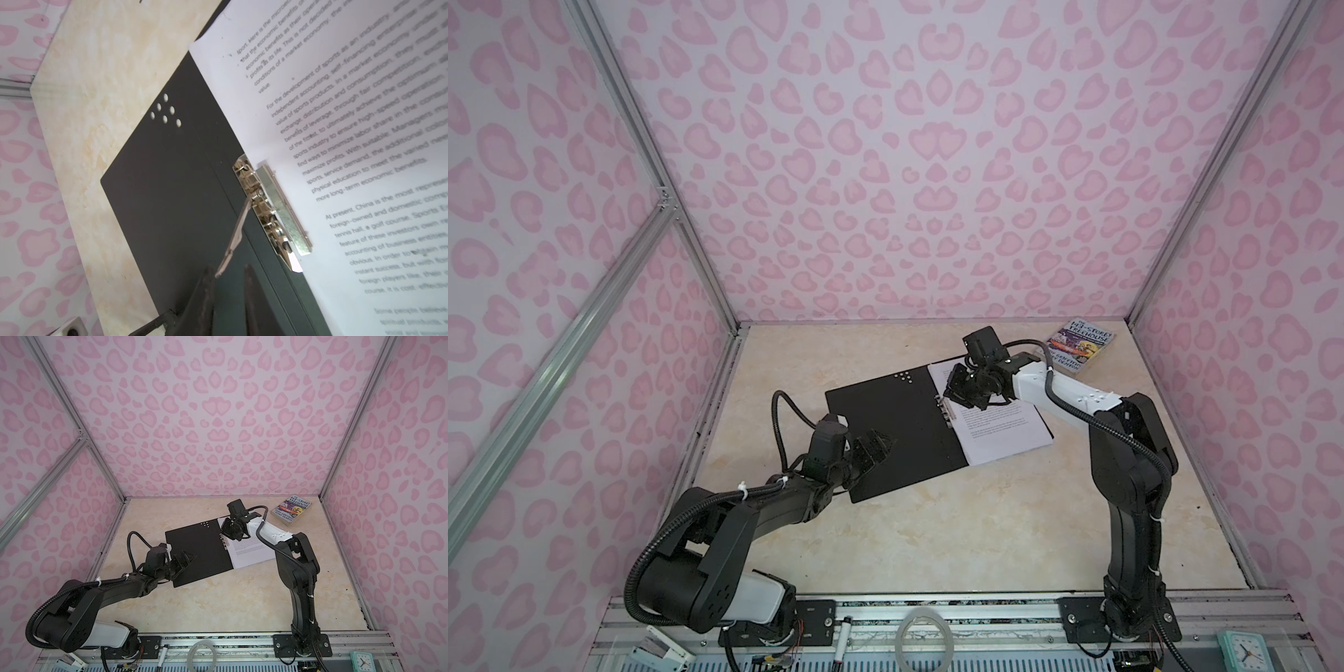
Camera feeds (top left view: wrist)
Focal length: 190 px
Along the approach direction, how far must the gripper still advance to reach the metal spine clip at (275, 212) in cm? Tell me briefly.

6.1 centimeters from the fingertips.

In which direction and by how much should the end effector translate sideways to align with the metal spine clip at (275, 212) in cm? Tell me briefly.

For the metal spine clip at (275, 212): 4.1 centimeters right.

